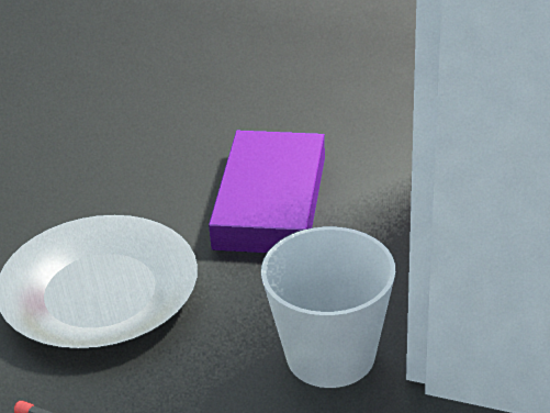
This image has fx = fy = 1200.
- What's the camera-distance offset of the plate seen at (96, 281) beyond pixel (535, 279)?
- 7.4 inches
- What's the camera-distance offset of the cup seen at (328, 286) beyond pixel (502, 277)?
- 4.7 inches
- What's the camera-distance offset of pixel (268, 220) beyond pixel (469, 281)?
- 7.2 inches
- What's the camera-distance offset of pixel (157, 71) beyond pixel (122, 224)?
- 7.8 inches
